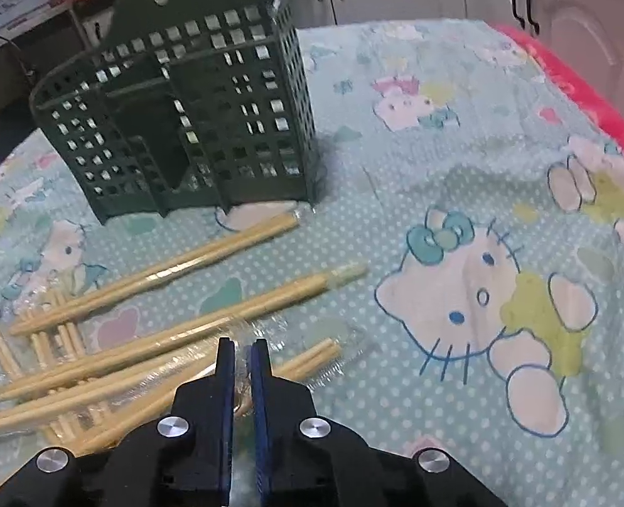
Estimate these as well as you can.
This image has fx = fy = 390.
Looking at this photo, is the green basket at 182,127 farther from the camera than pixel 49,413? Answer: Yep
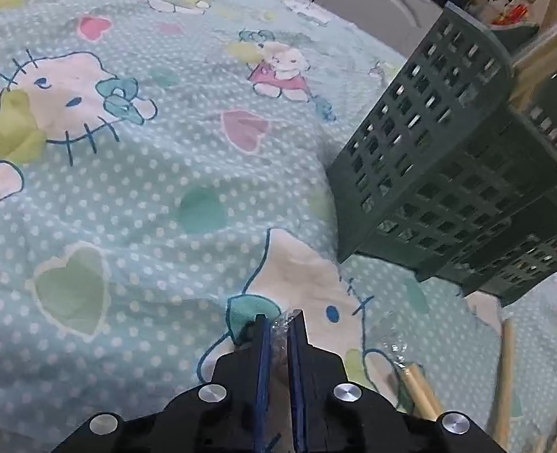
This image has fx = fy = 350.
Looking at this photo, is pixel 543,78 farther from the camera than the dark green slotted utensil holder at 460,189? Answer: Nope
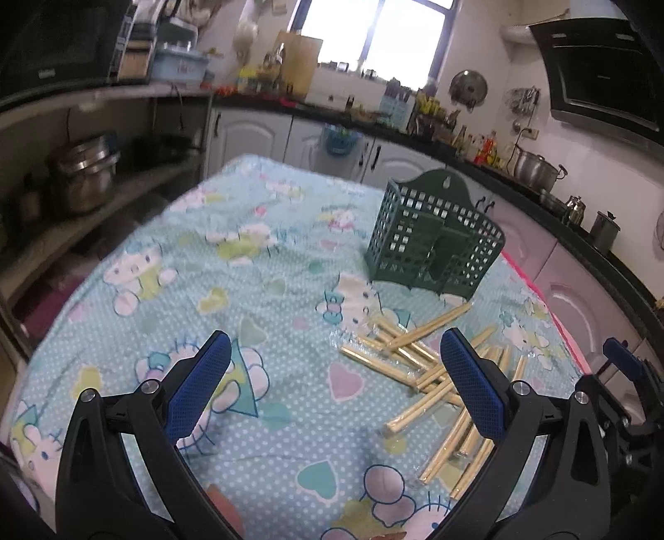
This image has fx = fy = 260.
Looking at this photo, is pixel 308,255 farther from the camera than the patterned cloth at 232,266? Answer: Yep
